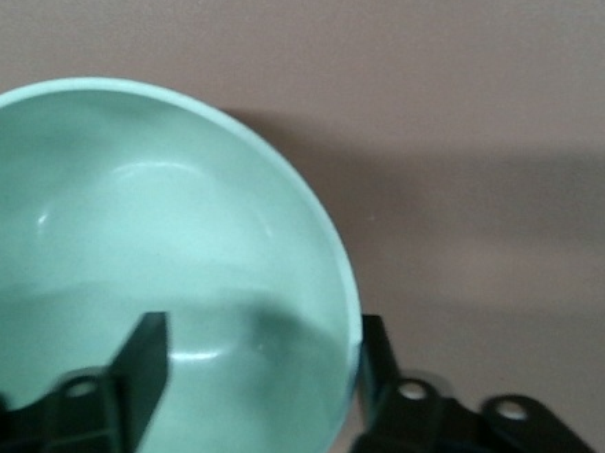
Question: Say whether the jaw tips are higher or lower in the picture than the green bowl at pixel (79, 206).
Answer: The jaw tips are lower in the picture.

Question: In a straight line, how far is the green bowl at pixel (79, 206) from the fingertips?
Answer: Distance is 79 mm.

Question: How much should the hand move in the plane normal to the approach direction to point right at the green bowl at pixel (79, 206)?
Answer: It's 66 mm to the left and 37 mm up.

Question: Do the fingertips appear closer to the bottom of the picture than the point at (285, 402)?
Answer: No.

